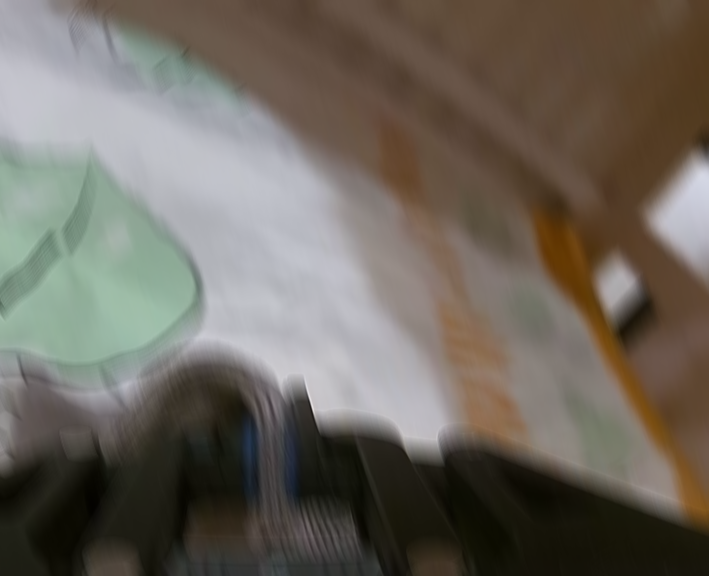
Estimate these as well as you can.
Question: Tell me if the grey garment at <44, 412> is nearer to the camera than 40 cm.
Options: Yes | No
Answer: Yes

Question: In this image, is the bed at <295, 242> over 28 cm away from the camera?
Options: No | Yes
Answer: Yes

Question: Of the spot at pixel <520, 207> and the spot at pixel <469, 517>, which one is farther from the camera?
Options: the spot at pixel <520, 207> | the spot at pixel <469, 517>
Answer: the spot at pixel <520, 207>

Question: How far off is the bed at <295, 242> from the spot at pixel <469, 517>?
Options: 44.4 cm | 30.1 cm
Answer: 44.4 cm

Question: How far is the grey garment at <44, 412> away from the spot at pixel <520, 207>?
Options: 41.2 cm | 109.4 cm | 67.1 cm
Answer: 109.4 cm

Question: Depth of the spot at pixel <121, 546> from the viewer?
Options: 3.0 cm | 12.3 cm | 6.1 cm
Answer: 6.1 cm

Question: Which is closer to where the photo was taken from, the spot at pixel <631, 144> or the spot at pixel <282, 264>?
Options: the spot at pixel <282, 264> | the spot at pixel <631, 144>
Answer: the spot at pixel <282, 264>

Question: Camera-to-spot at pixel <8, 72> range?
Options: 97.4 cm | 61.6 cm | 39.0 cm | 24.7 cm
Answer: 39.0 cm

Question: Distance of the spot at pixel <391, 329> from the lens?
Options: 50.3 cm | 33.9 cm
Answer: 50.3 cm

